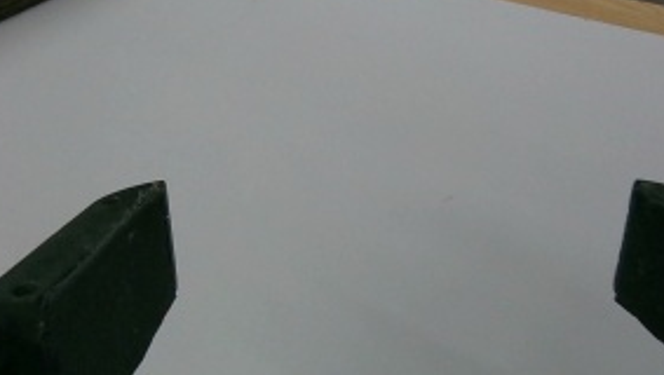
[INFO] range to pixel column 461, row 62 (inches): 13.4
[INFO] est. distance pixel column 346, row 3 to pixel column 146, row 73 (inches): 6.6
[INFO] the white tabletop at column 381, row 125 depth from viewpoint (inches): 11.8
